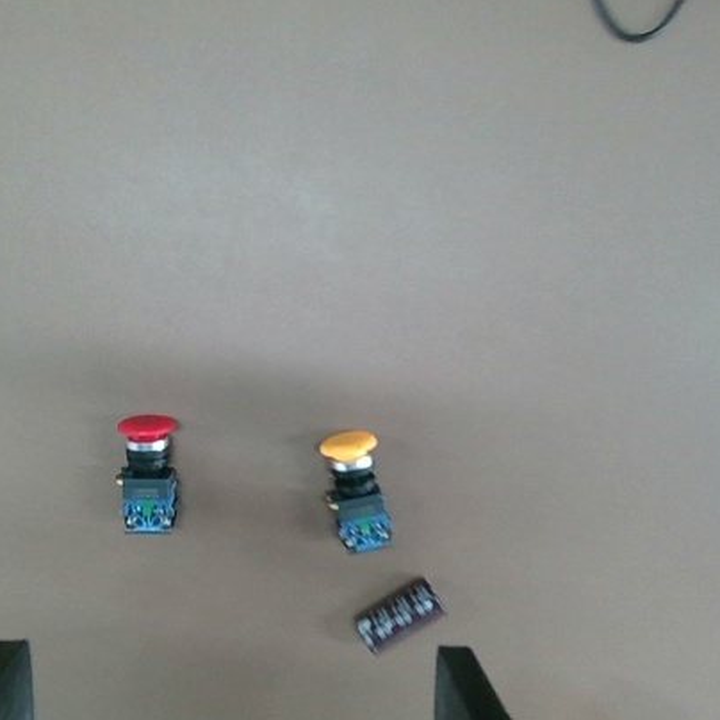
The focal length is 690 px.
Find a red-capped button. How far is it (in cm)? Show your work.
Location: (141, 428)
Opposite edges: (118, 428), (175, 428)
Apparent size = 175 - 118 = 57 px
Physical size ≈ 3.9 cm
Depth = focal length × physical size / apparent size = 690 × 3.9 / 57 = 47.2 cm
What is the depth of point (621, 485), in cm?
50.7
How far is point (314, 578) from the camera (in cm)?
51.5
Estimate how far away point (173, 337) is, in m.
0.480
